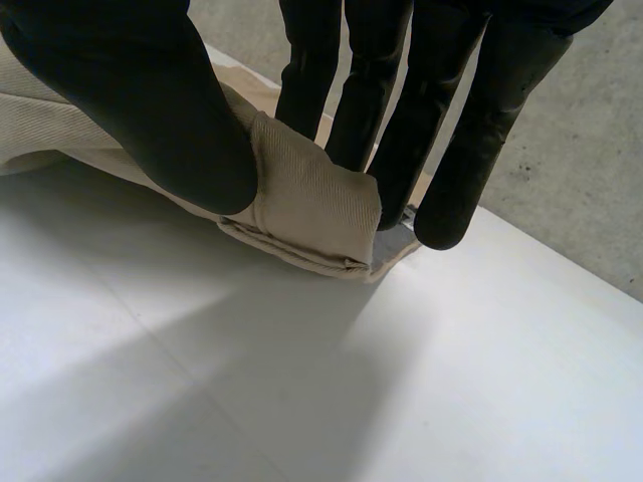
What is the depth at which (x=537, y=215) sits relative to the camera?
0.55 meters

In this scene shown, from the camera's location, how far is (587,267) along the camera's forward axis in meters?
0.53

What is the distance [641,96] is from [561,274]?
233 millimetres

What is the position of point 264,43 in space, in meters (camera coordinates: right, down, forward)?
(-0.099, -0.362, 0.733)

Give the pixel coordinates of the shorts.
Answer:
[310, 211]

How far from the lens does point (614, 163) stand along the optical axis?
49.7 centimetres

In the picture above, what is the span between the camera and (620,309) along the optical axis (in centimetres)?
46.1

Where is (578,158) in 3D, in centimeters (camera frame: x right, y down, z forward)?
(34.2, -10.5, 51.6)

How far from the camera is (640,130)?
1.566 feet

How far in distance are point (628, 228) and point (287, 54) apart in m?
0.59

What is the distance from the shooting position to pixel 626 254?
1.667 feet

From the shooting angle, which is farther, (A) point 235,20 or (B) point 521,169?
(A) point 235,20

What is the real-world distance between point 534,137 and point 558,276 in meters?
0.20

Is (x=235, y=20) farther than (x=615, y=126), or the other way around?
(x=235, y=20)

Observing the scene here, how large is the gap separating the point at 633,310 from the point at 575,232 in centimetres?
11.7

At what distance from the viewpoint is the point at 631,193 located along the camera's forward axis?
1.620 ft

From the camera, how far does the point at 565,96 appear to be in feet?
1.67
